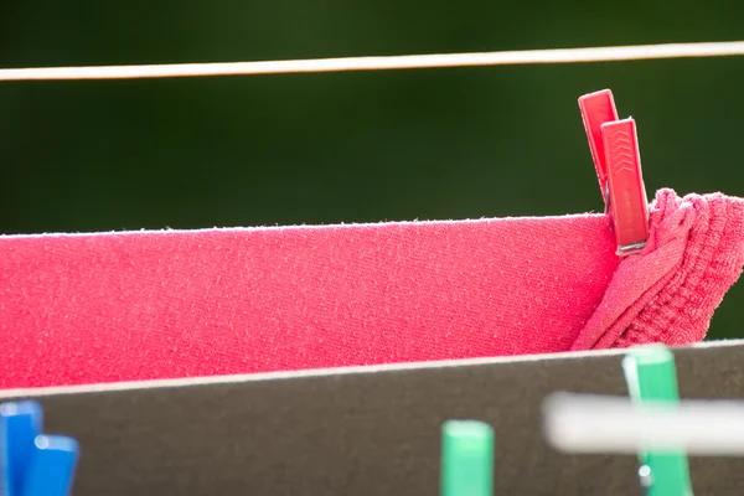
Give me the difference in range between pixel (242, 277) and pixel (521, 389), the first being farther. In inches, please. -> 4.9 inches.
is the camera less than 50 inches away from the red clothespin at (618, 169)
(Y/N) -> Y.
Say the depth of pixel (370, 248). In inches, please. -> 25.0 inches.
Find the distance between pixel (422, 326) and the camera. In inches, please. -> 25.3 inches.
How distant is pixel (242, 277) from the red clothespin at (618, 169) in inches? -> 7.1 inches.
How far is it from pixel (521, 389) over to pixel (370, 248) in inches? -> 6.0 inches.
